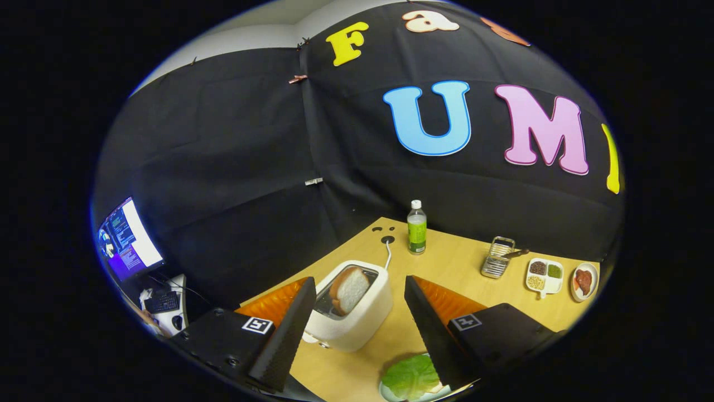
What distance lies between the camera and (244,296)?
709 millimetres

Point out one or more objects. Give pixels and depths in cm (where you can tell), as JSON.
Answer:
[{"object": "glowing computer monitor", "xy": [127, 237]}, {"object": "pale wooden tabletop", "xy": [446, 262], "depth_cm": 51.5}, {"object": "white plastic toaster", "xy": [357, 312], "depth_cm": 25.5}]

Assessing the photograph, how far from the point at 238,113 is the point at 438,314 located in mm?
1040

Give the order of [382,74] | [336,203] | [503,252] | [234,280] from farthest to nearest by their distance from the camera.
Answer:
[336,203] → [234,280] → [382,74] → [503,252]

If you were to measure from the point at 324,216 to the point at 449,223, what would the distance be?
698 millimetres

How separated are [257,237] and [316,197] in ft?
1.353

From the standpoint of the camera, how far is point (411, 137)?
627 mm

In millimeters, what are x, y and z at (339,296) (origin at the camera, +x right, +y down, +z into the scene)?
(-37, 167, 268)

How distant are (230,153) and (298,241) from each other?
0.637m

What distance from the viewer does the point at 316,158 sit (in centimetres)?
97.3

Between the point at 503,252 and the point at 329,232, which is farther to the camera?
the point at 329,232

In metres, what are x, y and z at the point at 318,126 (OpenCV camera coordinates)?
(-0.238, -0.513, 0.891)

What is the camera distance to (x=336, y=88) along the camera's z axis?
71.6cm

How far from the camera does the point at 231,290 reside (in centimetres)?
66.1

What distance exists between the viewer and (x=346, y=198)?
1.020 m

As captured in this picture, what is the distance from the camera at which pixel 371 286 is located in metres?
0.306

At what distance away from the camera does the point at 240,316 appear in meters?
0.062

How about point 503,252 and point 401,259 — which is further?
point 401,259
